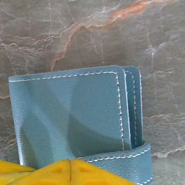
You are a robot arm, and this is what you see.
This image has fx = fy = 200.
The scene depth at the strap at <120, 160> is 10 cm.
With respect to the fingers, the strap at <120, 160> is located on the right.
